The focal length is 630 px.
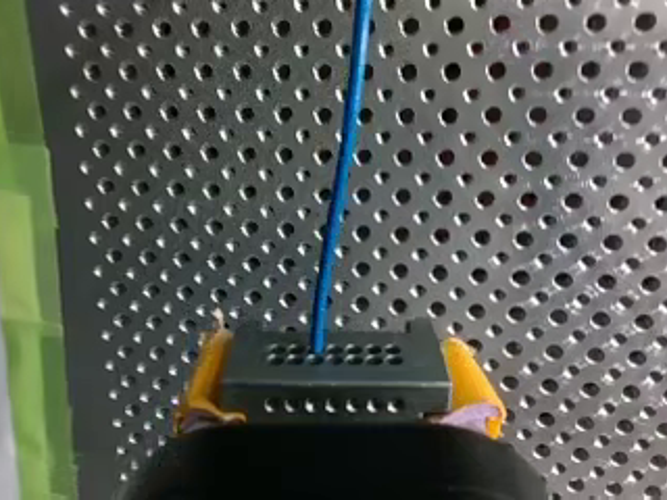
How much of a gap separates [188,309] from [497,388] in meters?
0.18

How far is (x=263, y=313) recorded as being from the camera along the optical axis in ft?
1.14

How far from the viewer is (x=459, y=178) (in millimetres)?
309

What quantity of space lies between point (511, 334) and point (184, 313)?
181mm

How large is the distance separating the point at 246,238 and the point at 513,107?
14.9cm

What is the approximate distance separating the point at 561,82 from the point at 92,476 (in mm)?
363

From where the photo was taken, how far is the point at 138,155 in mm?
335

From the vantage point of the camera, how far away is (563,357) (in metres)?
0.33

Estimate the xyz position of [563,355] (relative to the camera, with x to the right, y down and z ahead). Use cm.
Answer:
(11.9, 5.5, 32.6)

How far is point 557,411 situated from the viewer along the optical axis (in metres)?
0.34

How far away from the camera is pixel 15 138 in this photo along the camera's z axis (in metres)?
0.34

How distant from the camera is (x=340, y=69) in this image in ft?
0.99

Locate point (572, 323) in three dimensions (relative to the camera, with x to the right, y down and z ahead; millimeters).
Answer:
(121, 38, 321)

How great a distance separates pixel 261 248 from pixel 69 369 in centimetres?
15.1

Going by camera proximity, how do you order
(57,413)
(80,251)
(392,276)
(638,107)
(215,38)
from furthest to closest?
(57,413)
(80,251)
(392,276)
(215,38)
(638,107)

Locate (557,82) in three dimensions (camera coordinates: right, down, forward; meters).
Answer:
(0.101, -0.076, 0.288)

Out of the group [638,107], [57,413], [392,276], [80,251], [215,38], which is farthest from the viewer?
[57,413]

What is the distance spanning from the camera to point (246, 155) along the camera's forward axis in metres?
0.33

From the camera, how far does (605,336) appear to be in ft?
1.05

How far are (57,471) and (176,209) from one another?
0.680ft

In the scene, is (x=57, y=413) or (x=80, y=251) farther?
(x=57, y=413)

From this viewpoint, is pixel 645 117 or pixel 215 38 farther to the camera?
pixel 215 38
